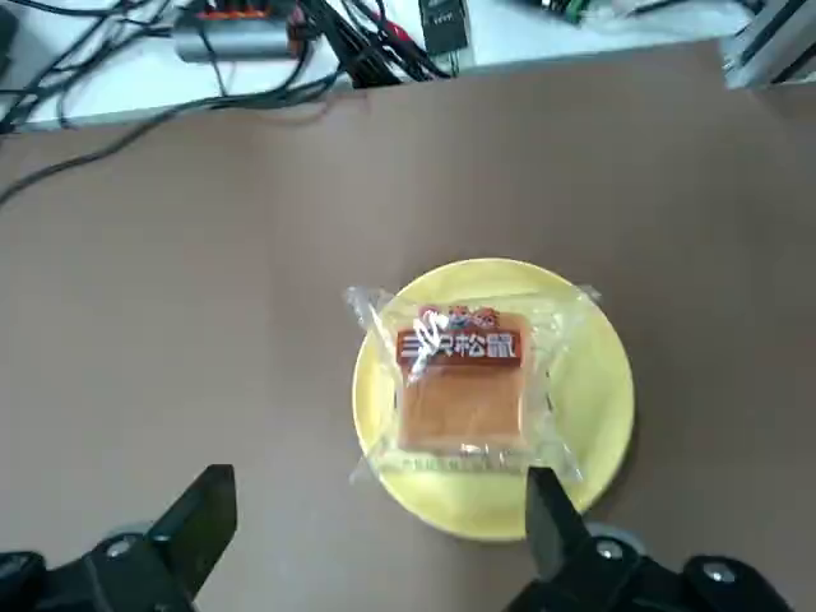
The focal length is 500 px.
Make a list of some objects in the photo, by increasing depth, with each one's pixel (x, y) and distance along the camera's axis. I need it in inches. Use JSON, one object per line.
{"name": "packaged bread", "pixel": [471, 376], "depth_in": 9.9}
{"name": "yellow plate", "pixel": [592, 392], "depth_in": 13.3}
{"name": "black power adapter", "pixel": [445, 26], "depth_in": 15.0}

